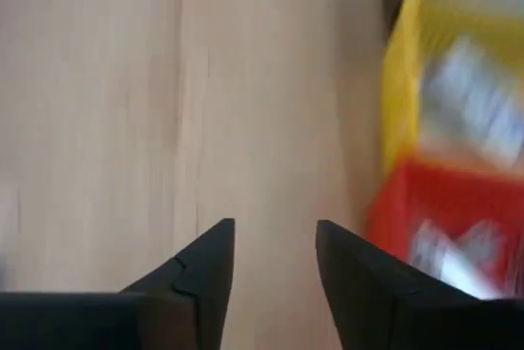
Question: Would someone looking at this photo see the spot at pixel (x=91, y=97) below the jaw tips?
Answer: No.

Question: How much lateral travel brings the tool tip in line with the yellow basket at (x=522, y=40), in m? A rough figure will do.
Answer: For the yellow basket at (x=522, y=40): 0.17 meters to the right.

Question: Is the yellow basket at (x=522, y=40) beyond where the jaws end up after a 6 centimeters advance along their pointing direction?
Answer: yes

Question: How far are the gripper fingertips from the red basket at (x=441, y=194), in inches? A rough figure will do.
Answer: The fingertips are 5 inches from the red basket at (x=441, y=194).

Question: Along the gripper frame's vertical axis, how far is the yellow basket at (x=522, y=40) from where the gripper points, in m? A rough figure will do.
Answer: The TCP, moving up or down in gripper coordinates to center on the yellow basket at (x=522, y=40), needs to go 0.07 meters up.

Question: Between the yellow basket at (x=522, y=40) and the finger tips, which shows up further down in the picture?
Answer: In the picture, the finger tips appear further down.

